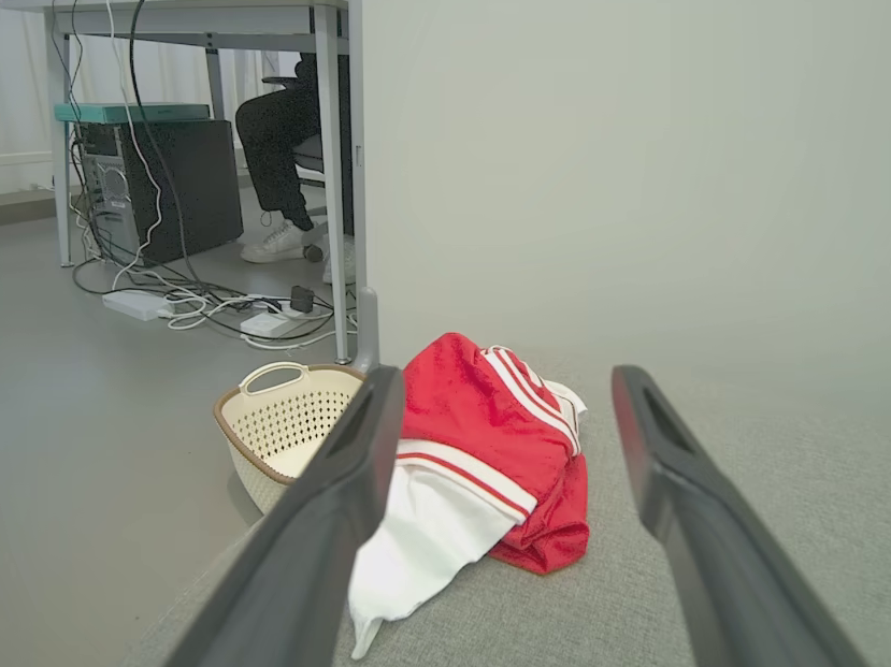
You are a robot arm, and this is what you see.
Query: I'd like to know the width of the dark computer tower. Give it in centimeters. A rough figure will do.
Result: I'd put it at 47 centimetres.
